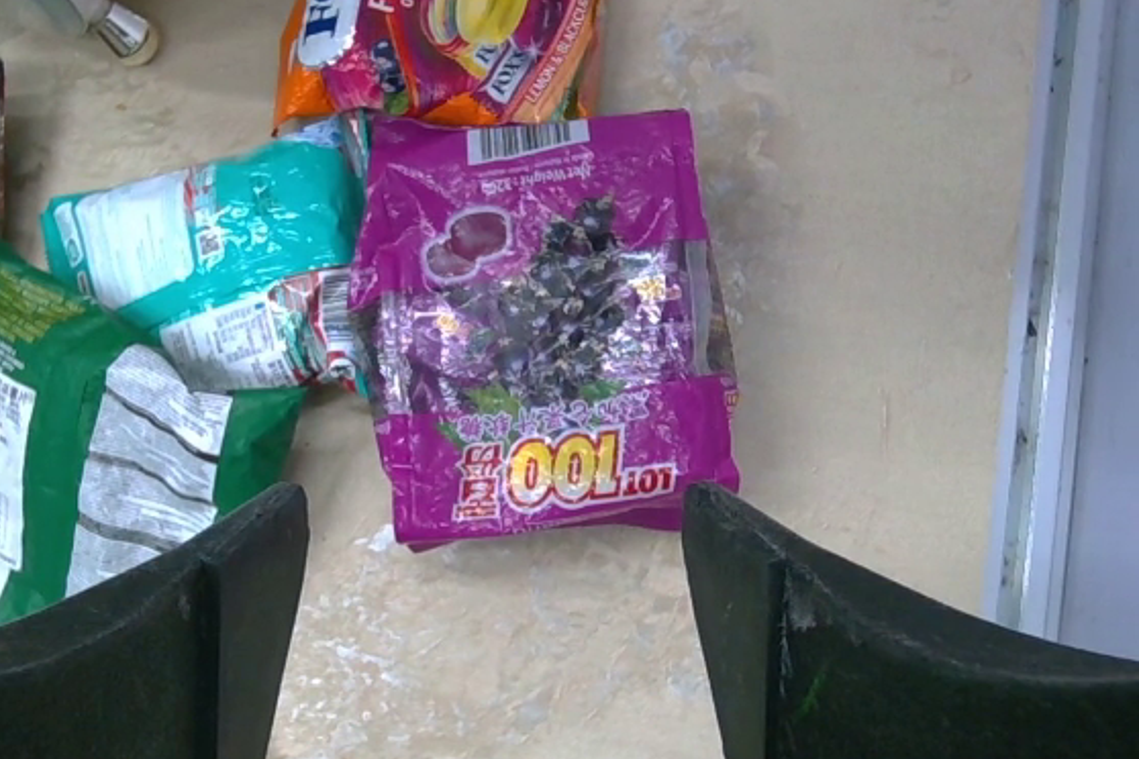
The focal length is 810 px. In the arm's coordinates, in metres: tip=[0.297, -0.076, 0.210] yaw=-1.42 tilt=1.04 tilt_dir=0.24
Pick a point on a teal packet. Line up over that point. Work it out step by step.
Teal packet: pixel (225, 258)
Going straight down, the gripper lands at: (559, 511)
Gap right in the picture: about -0.143 m
Gap up in the picture: about 0.109 m
Picture right, in the arm's axes = (cos(yaw), sin(yaw)) = (cos(-1.42), sin(-1.42)) = (0.150, -0.989)
Picture up, in the arm's axes = (-sin(yaw), cos(yaw)) = (0.989, 0.150)
Move = gap right * picture right + gap up * picture up = -0.143 * (0.150, -0.989) + 0.109 * (0.989, 0.150) = (0.086, 0.158) m
Goal = tip + move = (0.297, -0.076) + (0.086, 0.158) = (0.383, 0.082) m
Distance to move = sqrt(0.086^2 + 0.158^2) = 0.180 m
Lined up to begin with (within 0.02 m)? 0.180 >= 0.02, so no
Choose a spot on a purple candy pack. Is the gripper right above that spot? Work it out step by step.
Purple candy pack: pixel (537, 294)
Going straight down, the gripper lands at: (559, 511)
Gap right in the picture: about -0.008 m
Gap up in the picture: about 0.081 m
Picture right, in the arm's axes = (cos(yaw), sin(yaw)) = (cos(-1.42), sin(-1.42)) = (0.150, -0.989)
Picture up, in the arm's axes = (-sin(yaw), cos(yaw)) = (0.989, 0.150)
Move = gap right * picture right + gap up * picture up = -0.008 * (0.150, -0.989) + 0.081 * (0.989, 0.150) = (0.079, 0.020) m
Goal = tip + move = (0.297, -0.076) + (0.079, 0.020) = (0.376, -0.056) m
Distance to move = sqrt(0.079^2 + 0.020^2) = 0.081 m
Lined up (within 0.02 m)? 0.081 >= 0.02, so no
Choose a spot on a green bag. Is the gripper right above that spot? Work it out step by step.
Green bag: pixel (66, 462)
Going straight down, the gripper lands at: (559, 511)
Gap right in the picture: about -0.208 m
Gap up in the picture: about 0.022 m
Picture right, in the arm's axes = (cos(yaw), sin(yaw)) = (cos(-1.42), sin(-1.42)) = (0.150, -0.989)
Picture up, in the arm's axes = (-sin(yaw), cos(yaw)) = (0.989, 0.150)
Move = gap right * picture right + gap up * picture up = -0.208 * (0.150, -0.989) + 0.022 * (0.989, 0.150) = (-0.009, 0.209) m
Goal = tip + move = (0.297, -0.076) + (-0.009, 0.209) = (0.288, 0.133) m
Distance to move = sqrt((-0.009)^2 + 0.209^2) = 0.209 m
Lined up (within 0.02 m)? 0.209 >= 0.02, so no
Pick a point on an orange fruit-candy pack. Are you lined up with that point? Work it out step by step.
Orange fruit-candy pack: pixel (456, 19)
Going straight down, the gripper lands at: (559, 511)
Gap right in the picture: about -0.043 m
Gap up in the picture: about 0.210 m
Picture right, in the arm's axes = (cos(yaw), sin(yaw)) = (cos(-1.42), sin(-1.42)) = (0.150, -0.989)
Picture up, in the arm's axes = (-sin(yaw), cos(yaw)) = (0.989, 0.150)
Move = gap right * picture right + gap up * picture up = -0.043 * (0.150, -0.989) + 0.210 * (0.989, 0.150) = (0.201, 0.074) m
Goal = tip + move = (0.297, -0.076) + (0.201, 0.074) = (0.498, -0.002) m
Distance to move = sqrt(0.201^2 + 0.074^2) = 0.214 m
Lined up (within 0.02 m)? 0.214 >= 0.02, so no
